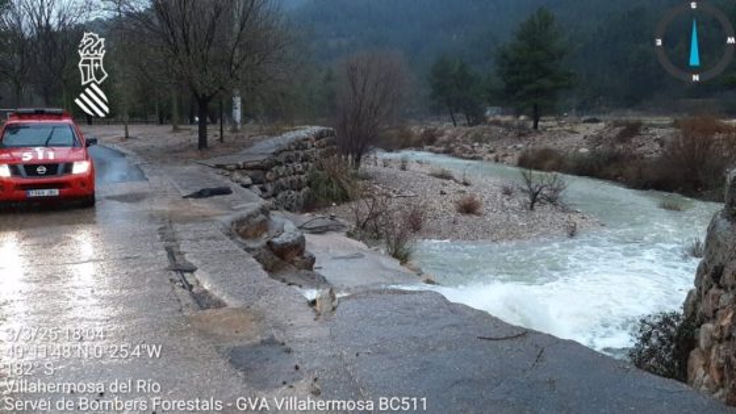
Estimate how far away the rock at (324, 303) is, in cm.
582.6
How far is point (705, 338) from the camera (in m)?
5.29
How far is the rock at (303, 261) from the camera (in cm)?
901.6
